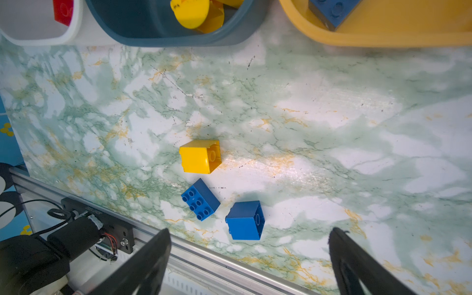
Moving the dark teal-grey plastic tub seen at 140,22 away from the photo's centre by pulling: which side is the puller on, left or right?
[A] right [B] left

B

If the dark teal-grey plastic tub seen at 140,22 were slid straight up to the top edge of the photo, would it still be in the left half?
[A] yes [B] no

A

